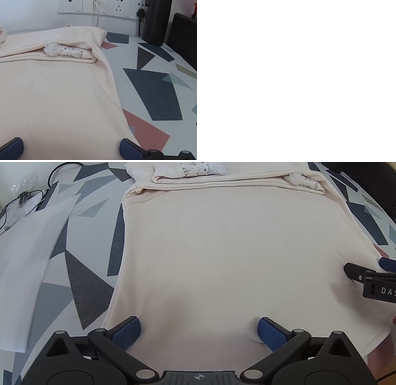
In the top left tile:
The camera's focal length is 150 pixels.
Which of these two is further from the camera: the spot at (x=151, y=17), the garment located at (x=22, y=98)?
the spot at (x=151, y=17)
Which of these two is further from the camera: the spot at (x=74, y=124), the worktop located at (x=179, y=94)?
the worktop located at (x=179, y=94)
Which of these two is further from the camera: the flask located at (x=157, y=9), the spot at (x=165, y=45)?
the spot at (x=165, y=45)
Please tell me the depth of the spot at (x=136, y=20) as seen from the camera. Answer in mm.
approx. 529 millimeters
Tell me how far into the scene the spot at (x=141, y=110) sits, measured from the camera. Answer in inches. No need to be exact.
approx. 8 inches
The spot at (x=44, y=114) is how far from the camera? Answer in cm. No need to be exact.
approx. 17 centimeters
